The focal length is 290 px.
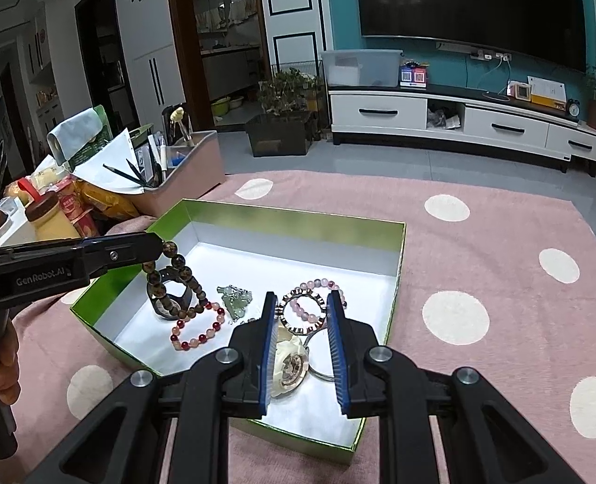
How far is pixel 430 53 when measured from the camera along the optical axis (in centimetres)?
144.3

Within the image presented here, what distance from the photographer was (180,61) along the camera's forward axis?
205.2 cm

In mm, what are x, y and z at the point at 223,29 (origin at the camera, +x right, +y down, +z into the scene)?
(-1070, -2957, 3135)

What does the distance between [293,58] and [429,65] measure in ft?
3.139

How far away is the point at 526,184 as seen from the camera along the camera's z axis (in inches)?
47.78

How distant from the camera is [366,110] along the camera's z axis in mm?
1575

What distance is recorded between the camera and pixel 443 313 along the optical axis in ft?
0.836

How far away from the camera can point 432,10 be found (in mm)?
1205

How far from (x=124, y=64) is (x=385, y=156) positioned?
2.781 m

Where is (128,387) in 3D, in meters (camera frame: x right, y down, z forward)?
(-0.048, 0.042, 0.064)

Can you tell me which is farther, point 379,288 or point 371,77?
point 371,77

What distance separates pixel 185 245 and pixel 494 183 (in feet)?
5.008

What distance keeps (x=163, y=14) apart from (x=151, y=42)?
0.315 m

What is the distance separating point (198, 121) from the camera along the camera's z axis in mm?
2470

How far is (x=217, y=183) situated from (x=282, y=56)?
1.737 meters

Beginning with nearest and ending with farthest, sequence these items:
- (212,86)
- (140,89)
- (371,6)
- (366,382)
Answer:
(366,382)
(371,6)
(140,89)
(212,86)

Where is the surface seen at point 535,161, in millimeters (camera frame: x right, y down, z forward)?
(1537, -499, 1336)

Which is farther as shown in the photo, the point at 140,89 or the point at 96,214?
the point at 140,89

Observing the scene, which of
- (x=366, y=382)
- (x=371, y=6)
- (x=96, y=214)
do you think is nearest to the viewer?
(x=366, y=382)

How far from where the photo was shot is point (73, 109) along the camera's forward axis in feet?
8.018

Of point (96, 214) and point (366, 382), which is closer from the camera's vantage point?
point (366, 382)

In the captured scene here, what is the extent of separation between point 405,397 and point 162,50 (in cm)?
292.3

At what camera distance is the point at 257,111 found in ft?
9.527
